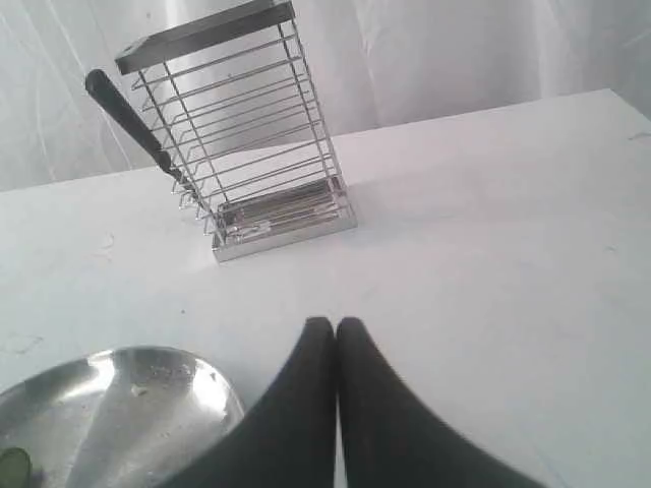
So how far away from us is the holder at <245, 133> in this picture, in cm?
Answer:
77.7cm.
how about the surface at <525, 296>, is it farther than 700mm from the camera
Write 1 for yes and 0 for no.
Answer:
0
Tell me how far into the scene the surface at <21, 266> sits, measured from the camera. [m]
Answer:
0.526m.
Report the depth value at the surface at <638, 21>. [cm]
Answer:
63.6cm.
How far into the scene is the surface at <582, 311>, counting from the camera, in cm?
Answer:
34.9cm.
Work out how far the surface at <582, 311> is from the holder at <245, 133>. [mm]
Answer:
560mm.
